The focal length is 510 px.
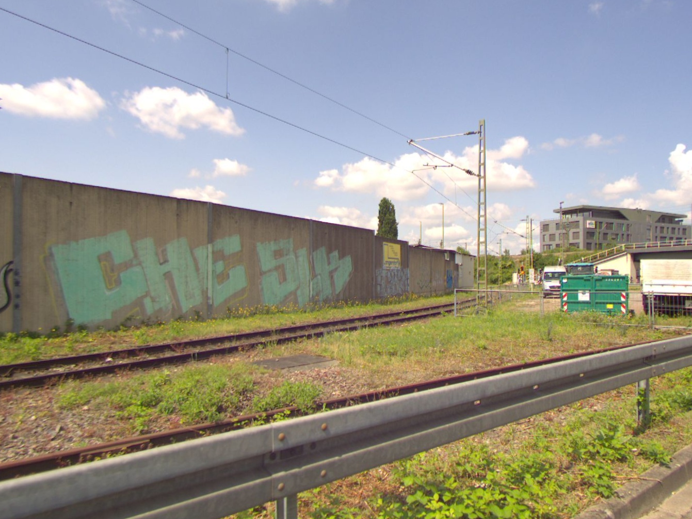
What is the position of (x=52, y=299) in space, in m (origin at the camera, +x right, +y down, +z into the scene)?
(-7.80, 1.04, 13.58)

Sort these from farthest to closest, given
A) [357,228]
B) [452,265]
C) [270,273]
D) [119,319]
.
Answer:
[452,265] → [357,228] → [270,273] → [119,319]

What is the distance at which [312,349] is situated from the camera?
1094cm

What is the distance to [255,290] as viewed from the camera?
1966cm

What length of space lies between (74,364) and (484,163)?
16051 millimetres

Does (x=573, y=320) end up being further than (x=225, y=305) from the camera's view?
No

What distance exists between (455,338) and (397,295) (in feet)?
63.6

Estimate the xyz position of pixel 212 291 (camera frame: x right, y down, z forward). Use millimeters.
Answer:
(-4636, 1077, 17799)

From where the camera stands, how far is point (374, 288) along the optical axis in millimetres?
27846

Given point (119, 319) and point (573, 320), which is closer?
point (119, 319)

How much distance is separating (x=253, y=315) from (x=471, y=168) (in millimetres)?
10188

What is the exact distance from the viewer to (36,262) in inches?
522

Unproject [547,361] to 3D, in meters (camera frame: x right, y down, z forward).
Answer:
(3.77, 1.84, 9.54)

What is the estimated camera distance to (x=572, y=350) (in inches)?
402

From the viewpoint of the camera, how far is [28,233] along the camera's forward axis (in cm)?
1314

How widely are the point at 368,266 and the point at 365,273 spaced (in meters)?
0.47

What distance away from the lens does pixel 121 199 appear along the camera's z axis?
1518 centimetres

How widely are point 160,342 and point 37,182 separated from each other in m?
5.25

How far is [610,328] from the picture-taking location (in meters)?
16.0

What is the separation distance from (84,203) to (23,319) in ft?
11.1

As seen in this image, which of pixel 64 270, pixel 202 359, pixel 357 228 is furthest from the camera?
pixel 357 228

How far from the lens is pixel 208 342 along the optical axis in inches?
497

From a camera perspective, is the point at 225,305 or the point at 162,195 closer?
the point at 162,195
